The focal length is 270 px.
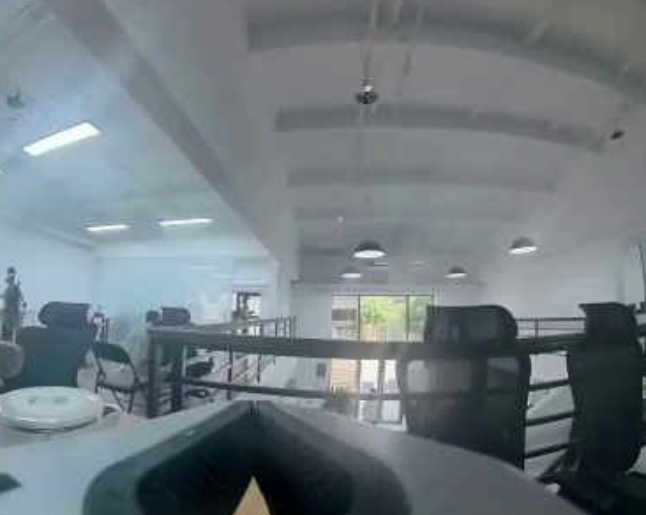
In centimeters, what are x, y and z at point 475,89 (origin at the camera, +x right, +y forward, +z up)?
(192.7, 289.9, 201.1)

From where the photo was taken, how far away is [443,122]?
346.5cm

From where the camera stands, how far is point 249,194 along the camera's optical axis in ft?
8.49

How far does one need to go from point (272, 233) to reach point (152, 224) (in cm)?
375.0

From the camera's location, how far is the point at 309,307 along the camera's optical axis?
263.19 inches

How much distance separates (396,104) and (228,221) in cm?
425.7

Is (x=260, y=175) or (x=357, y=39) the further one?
(x=260, y=175)

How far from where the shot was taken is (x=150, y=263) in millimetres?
5531

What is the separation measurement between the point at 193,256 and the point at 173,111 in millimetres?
5125

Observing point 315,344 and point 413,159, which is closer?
point 315,344

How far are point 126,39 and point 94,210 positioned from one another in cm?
667.5

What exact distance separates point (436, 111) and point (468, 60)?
90.8 centimetres

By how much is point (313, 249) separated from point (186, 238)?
3.20 m

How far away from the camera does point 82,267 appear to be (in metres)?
5.15

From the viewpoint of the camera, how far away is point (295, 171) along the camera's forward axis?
4.91m

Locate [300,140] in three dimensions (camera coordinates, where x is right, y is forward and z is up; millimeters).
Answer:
(-289, 3958, 1806)

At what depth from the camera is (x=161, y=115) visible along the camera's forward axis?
1200 millimetres

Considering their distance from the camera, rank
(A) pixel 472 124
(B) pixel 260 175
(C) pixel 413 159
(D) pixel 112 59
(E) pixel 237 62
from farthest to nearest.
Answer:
(C) pixel 413 159, (A) pixel 472 124, (B) pixel 260 175, (E) pixel 237 62, (D) pixel 112 59

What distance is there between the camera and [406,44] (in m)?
2.24

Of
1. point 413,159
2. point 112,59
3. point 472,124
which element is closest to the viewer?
point 112,59

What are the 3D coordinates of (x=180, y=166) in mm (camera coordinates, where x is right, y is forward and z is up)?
(-2572, 4377, 1752)

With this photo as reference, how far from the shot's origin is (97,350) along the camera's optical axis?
1.62m

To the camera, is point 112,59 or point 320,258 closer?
point 112,59
